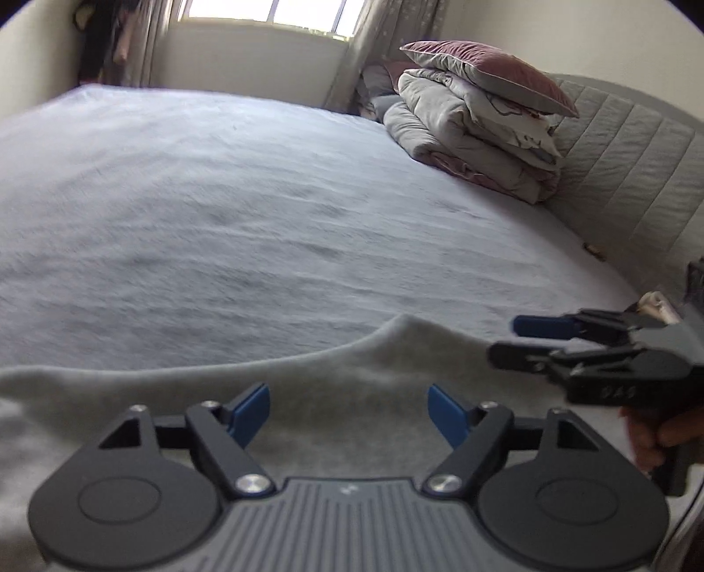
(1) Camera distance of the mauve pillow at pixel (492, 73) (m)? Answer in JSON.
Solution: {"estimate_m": 0.638}
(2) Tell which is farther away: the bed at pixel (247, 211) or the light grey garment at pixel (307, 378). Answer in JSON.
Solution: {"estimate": "bed"}
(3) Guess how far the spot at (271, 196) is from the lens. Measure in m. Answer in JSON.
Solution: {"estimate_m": 0.408}
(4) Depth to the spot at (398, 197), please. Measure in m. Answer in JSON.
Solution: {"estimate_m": 0.554}
